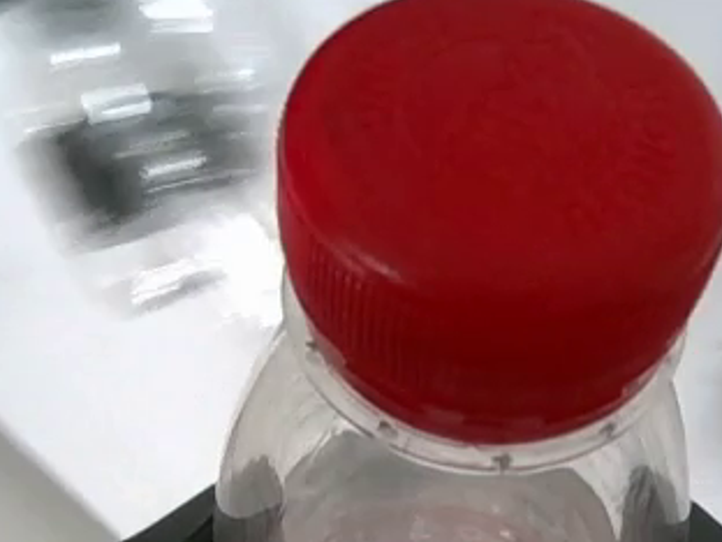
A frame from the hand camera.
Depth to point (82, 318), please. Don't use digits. Sixty-nine centimetres
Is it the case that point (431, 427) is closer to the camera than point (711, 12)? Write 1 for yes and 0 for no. 1
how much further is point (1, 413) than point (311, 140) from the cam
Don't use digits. Ninety-six centimetres
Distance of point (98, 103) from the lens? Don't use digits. Forty-two centimetres
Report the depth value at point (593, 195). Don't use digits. Seven centimetres
